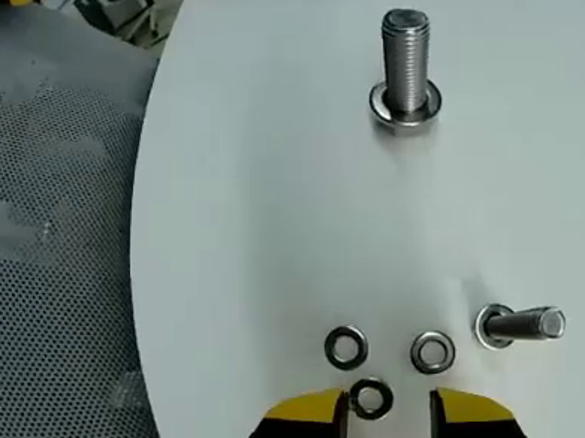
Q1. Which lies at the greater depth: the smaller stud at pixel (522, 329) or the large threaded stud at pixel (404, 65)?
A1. The large threaded stud is farther.

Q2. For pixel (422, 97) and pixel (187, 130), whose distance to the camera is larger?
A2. Pixel (187, 130) is further.

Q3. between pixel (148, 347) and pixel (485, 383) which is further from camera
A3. Pixel (148, 347) is farther.

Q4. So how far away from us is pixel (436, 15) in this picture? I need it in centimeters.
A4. 18.8 cm, roughly.

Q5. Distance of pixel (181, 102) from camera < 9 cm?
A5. no

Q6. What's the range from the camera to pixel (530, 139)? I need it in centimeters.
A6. Around 13.2 cm.

